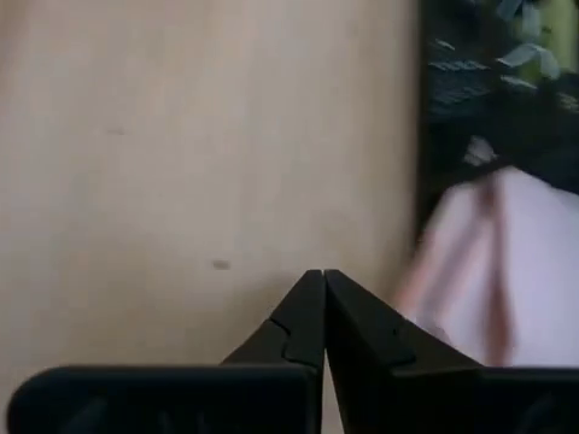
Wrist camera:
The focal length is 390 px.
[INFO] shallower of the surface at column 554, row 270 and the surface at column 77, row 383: the surface at column 77, row 383
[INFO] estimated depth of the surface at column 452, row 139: 0.136 m
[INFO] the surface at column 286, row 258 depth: 0.121 m
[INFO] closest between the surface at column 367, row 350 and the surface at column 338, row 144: the surface at column 367, row 350
